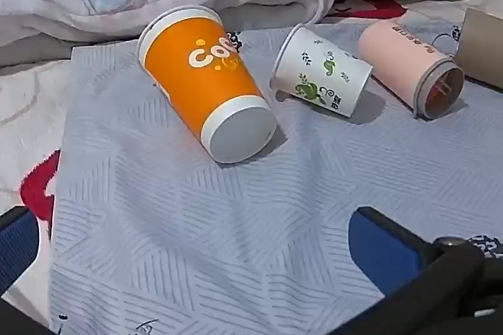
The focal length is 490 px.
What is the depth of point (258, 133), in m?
0.37
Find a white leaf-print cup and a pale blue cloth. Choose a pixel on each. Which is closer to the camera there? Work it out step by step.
White leaf-print cup: pixel (321, 72), depth ≈ 40.8 cm
Pale blue cloth: pixel (183, 217), depth ≈ 33.7 cm
Compare the depths: 33.7 < 40.8
Closer to the camera: pale blue cloth
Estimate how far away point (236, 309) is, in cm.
26.9
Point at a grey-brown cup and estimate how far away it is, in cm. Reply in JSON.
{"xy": [502, 51], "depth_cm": 43.9}
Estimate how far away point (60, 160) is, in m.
0.40
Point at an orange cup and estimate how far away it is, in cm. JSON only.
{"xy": [205, 82], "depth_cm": 37.5}
